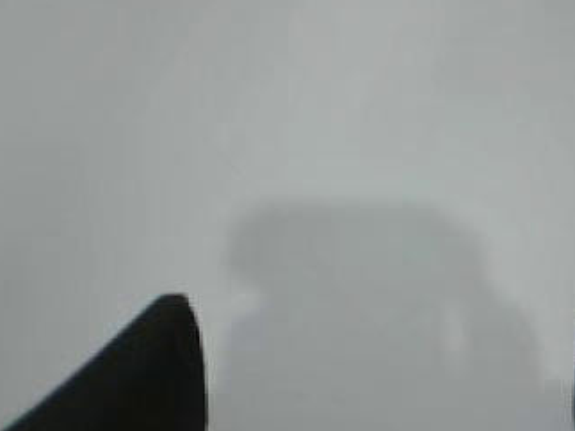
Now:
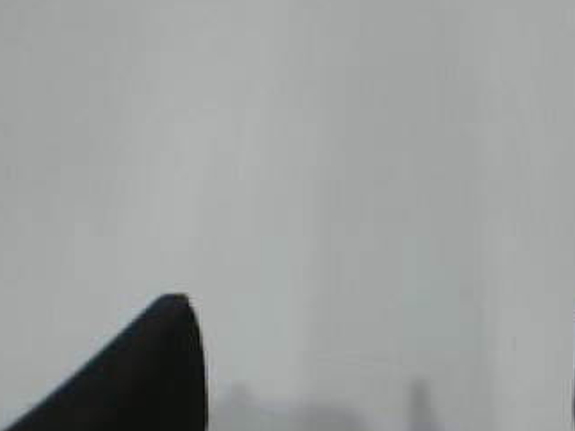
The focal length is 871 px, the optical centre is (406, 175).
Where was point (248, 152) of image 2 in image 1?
[462, 235]
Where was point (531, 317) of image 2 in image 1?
out of view
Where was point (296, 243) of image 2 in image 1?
[486, 363]
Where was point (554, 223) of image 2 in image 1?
out of view
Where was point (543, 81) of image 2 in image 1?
out of view
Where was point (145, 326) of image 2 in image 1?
on the gripper
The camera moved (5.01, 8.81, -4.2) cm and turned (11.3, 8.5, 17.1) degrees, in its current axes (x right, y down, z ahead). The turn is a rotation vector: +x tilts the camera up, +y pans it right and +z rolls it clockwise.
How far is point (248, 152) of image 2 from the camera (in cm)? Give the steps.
Same point in image 1: (462, 235)
Lens distortion: small
Without the rotation = (462, 235) rotated by (-11.3, -8.5, -17.1) degrees = (376, 409)
Parallax in y = 409 − 152 = 257 px
Pixels from centre = 409 − 175 = 234 px
Depth = (focal length × move down − pixels from centre × move ahead) / parallax = (871 × 8.81 − 234 × (-4.2)) / 257 = (7673.51 − (-982.8)) / 257 = 8656.31 / 257 = 33.7 cm
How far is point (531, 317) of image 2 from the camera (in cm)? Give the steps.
Same point in image 1: out of view, so can't triangulate
Depth ≈ 30.6 cm
